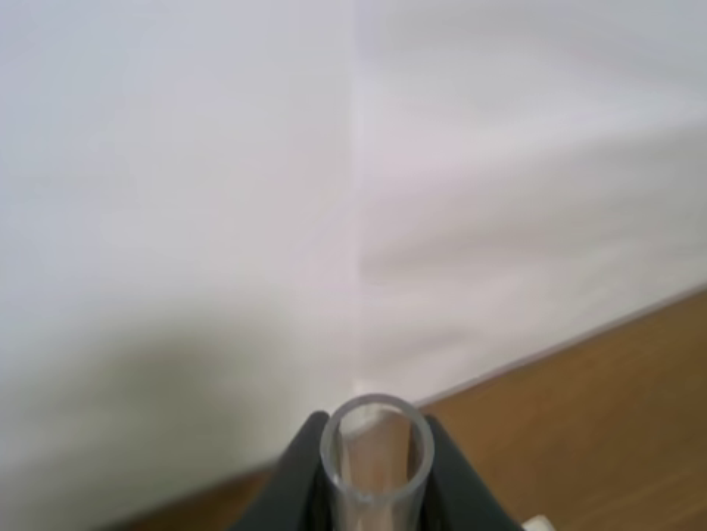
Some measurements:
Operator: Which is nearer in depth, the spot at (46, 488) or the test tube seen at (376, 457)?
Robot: It's the test tube seen at (376, 457).
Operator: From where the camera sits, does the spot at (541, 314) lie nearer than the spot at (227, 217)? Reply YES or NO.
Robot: NO
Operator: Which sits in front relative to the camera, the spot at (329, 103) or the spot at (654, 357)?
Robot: That's the spot at (329, 103).
